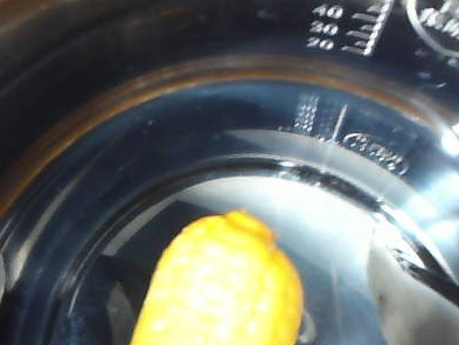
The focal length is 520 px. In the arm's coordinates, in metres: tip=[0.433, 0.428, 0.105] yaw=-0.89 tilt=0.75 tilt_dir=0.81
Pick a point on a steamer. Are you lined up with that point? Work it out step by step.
Steamer: at (157, 28)
Going straight down, the gripper lands at: (188, 256)
Offset right in the picture ≈ -0.008 m
Offset up in the picture ≈ 0.059 m
Picture right, in the arm's axes = (cos(yaw), sin(yaw)) = (cos(-0.89), sin(-0.89)) = (0.629, -0.777)
Picture up, in the arm's axes = (-sin(yaw), cos(yaw)) = (0.777, 0.629)
Move = offset right × picture right + offset up × picture up = -0.008 × (0.629, -0.777) + 0.059 × (0.777, 0.629) = (0.041, 0.043) m
Target = tip + move = (0.433, 0.428) + (0.041, 0.043) = (0.474, 0.471) m
Distance to move = √(0.041² + 0.043²) = 0.059 m
Lined up (within 0.02 m)? 0.059 ≥ 0.02, so no
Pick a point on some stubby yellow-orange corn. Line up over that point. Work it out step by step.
Stubby yellow-orange corn: at (214, 325)
Going straight down, the gripper lands at: (188, 256)
Offset right in the picture ≈ 0.008 m
Offset up in the picture ≈ -0.018 m
Picture right, in the arm's axes = (cos(yaw), sin(yaw)) = (cos(-0.89), sin(-0.89)) = (0.629, -0.777)
Picture up, in the arm's axes = (-sin(yaw), cos(yaw)) = (0.777, 0.629)
Move = offset right × picture right + offset up × picture up = 0.008 × (0.629, -0.777) + (-0.018) × (0.777, 0.629) = (-0.009, -0.018) m
Target = tip + move = (0.433, 0.428) + (-0.009, -0.018) = (0.424, 0.410) m
Distance to move = √((-0.009)² + (-0.018)²) = 0.02012 m
Lined up already (within 0.02 m)? 0.02012 ≥ 0.02, so no
